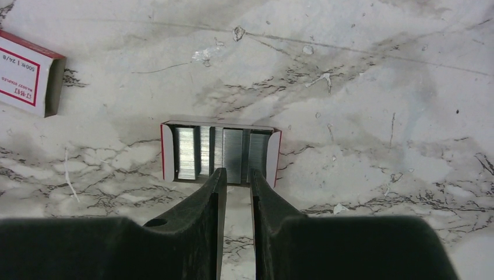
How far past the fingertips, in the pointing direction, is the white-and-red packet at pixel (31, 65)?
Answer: 4.6 cm.
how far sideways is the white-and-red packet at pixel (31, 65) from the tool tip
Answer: Close to 12.1 cm to the left.
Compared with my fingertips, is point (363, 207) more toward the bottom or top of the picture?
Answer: Point (363, 207) is closer to the bottom edge than the fingertips.
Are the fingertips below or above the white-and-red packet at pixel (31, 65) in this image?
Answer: In the image, the fingertips are below the white-and-red packet at pixel (31, 65).
